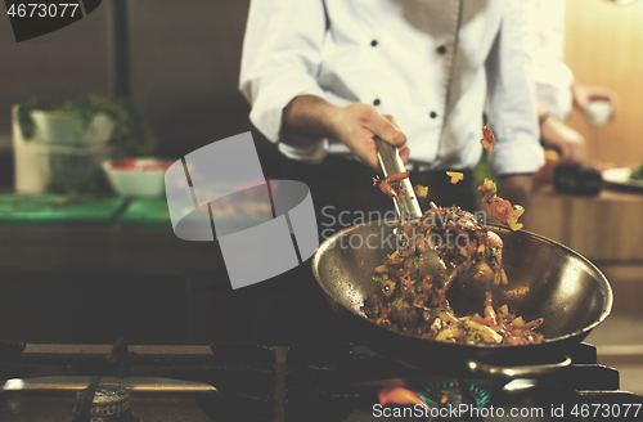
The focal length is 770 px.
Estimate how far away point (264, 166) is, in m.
1.47
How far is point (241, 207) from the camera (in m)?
1.39
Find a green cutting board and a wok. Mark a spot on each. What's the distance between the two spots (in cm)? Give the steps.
Green cutting board: pixel (162, 215), depth ~ 139.5 cm
Wok: pixel (526, 292), depth ~ 92.6 cm
Offset across the image ~ 54.3 cm
Depth offset = 139.5 - 92.6 = 46.9 cm
Distance = sqrt(offset across the image**2 + depth offset**2) = sqrt(54.3**2 + 46.9**2) = 71.8 cm
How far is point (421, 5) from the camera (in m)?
1.15
